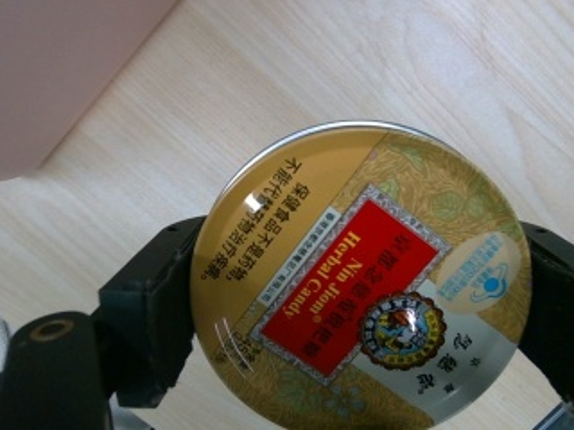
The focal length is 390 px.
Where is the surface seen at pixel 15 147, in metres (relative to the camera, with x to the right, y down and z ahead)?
(-0.112, -0.028, 0.168)

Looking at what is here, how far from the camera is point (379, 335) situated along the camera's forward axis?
69mm

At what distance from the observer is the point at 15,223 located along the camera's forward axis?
20.8cm

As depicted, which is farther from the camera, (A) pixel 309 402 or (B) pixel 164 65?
(B) pixel 164 65

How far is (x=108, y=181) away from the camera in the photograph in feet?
0.665

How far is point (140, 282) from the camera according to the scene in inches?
2.57

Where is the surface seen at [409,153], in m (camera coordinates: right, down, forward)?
(0.020, -0.010, 0.063)

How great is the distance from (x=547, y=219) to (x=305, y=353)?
7.32 inches

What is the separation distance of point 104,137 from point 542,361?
0.658 feet

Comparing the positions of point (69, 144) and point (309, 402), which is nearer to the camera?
point (309, 402)

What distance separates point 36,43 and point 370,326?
13.7cm

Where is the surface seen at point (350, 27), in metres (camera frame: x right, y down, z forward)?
(0.031, -0.091, 0.187)

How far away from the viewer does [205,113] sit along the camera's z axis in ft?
0.642

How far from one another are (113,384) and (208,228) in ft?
0.096

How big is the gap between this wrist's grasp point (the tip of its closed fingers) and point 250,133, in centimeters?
10.3

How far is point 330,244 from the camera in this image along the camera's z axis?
67 mm

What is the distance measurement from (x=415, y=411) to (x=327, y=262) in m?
0.034

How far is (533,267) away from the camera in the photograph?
0.072m

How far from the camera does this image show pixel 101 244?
0.208 meters

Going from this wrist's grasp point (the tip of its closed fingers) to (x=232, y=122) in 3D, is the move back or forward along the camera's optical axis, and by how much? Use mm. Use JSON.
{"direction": "forward", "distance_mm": 85}

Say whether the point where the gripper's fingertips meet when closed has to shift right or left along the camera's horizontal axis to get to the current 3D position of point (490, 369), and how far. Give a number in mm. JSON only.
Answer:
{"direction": "right", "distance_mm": 21}

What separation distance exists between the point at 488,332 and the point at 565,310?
0.013m

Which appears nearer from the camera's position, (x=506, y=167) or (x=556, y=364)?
(x=556, y=364)

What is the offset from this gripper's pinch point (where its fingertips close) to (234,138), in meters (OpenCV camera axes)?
(-0.043, -0.044, 0.086)

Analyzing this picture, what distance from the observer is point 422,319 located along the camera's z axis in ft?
0.224
